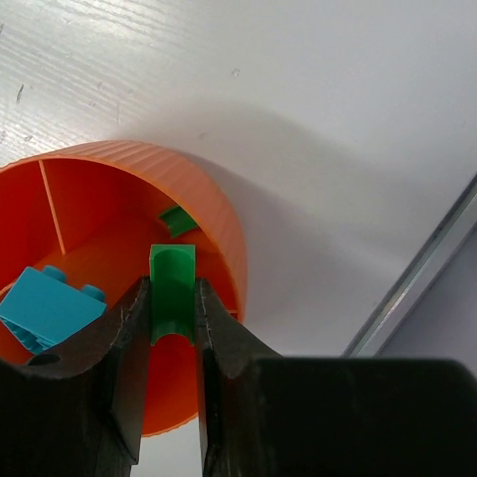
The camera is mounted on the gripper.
For a person facing the camera, which one is on their right, the teal brick near (50,307) or the green brick near (172,278)?
=> The teal brick.
Between the teal brick near (50,307) and the image centre, which has the smaller pixel x-coordinate, the object or the centre?
=> The object.
